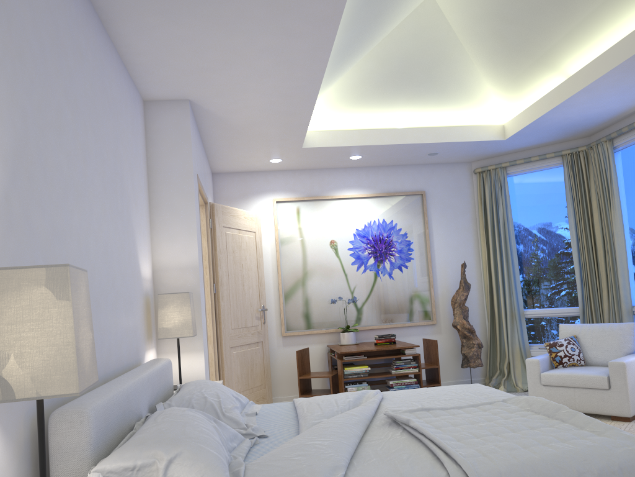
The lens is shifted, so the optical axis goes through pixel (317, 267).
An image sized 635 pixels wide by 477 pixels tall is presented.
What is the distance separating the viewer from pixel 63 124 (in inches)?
79.1

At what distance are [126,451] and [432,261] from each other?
4.88 m

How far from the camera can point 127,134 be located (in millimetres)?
3112

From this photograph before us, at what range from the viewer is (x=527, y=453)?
177cm

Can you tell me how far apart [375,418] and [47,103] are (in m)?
1.84

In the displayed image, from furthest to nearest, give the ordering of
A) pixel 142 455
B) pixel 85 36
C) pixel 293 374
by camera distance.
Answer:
pixel 293 374 > pixel 85 36 > pixel 142 455

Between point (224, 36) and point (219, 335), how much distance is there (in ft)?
8.88

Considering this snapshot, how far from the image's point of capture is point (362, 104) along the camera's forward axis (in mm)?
5090

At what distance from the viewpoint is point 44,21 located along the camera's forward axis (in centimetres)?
188

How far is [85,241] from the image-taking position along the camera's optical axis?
219 cm

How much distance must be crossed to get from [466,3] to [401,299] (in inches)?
116

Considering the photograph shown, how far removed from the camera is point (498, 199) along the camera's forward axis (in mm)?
5919

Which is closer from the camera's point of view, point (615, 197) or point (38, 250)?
point (38, 250)

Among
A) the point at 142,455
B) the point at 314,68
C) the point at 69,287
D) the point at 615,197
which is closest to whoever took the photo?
the point at 69,287

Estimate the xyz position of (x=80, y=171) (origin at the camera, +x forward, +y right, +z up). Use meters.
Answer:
(2.18, -0.94, 0.38)

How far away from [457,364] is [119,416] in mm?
4714

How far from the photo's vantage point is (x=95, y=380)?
1.29m

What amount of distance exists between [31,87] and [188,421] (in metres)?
1.16

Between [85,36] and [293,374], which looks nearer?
[85,36]

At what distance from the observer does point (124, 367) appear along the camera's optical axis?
2.70 m

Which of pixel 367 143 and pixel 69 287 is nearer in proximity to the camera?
pixel 69 287

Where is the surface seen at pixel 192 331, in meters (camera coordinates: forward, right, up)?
(3.31, -0.75, -0.38)

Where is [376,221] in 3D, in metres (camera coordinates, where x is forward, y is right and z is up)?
(5.99, 0.64, 0.51)
